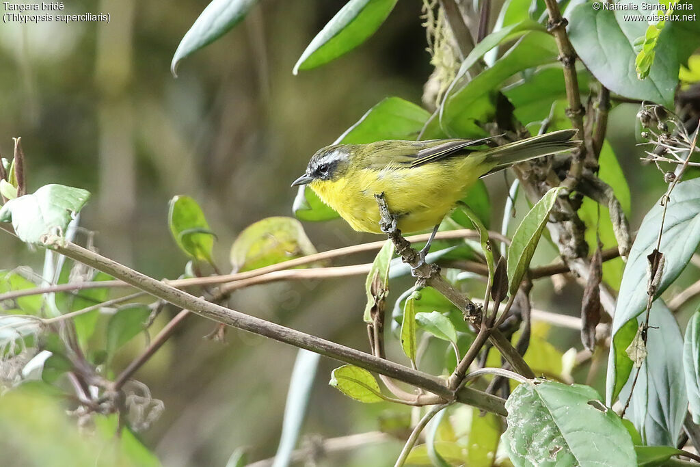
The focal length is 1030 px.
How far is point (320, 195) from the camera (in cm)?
56.8
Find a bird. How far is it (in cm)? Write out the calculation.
Pixel: (413, 176)
Opposite edges: (292, 184), (580, 144)
Span in pixels = √((580 - 292)² + (184 - 144)²) = 291 px
Real span ≈ 15.4 cm
Depth = focal length · real span / span in pixels = 1030 · 15.4 / 291 = 54.5 cm
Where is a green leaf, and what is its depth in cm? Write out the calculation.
Pixel: (605, 222)
Opposite edges: (606, 282), (608, 142)
Span in pixels = √((608 - 606)² + (282 - 142)²) = 140 px
Real span ≈ 7.2 cm
Depth = focal length · real span / span in pixels = 1030 · 7.2 / 140 = 53.0 cm
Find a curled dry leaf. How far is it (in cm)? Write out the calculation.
Pixel: (592, 301)
Opposite edges: (586, 347), (599, 245)
Span in pixels = √((599 - 586)² + (347 - 245)²) = 103 px
Real span ≈ 4.6 cm
Depth = focal length · real span / span in pixels = 1030 · 4.6 / 103 = 46.0 cm
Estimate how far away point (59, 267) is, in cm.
53.7
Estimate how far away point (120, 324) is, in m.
0.54
